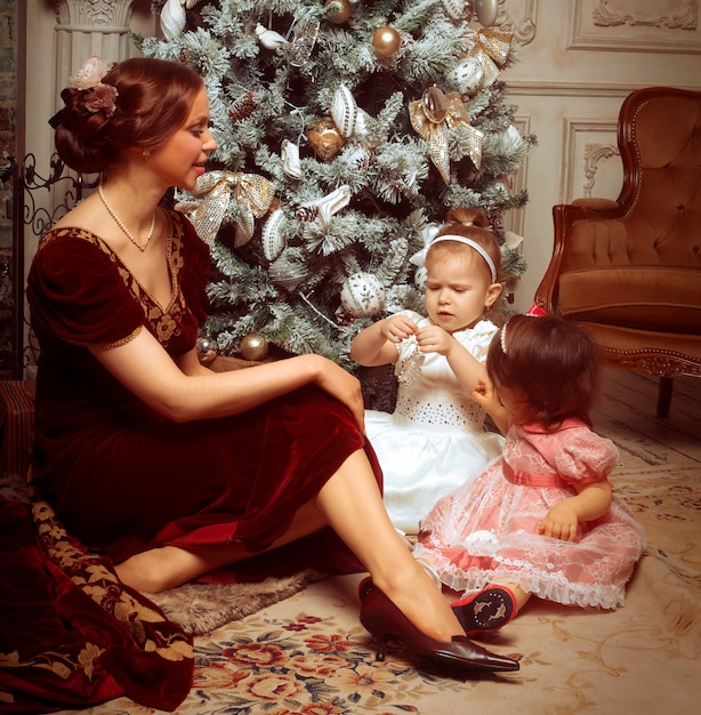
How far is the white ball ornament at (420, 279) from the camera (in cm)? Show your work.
Opposite edges: (420, 267), (420, 290)
Actual size: about 7.3 cm
Apparent size = 290 - 267 = 23 px
Focal length: about 960 px
Depth = focal length * actual size / apparent size = 960 * 7.3 / 23 = 304.7 cm
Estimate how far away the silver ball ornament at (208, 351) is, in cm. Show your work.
Opposite edges: (206, 338), (206, 365)
Actual size: about 8.6 cm
Apparent size = 365 - 338 = 27 px
Depth = focal length * actual size / apparent size = 960 * 8.6 / 27 = 305.8 cm
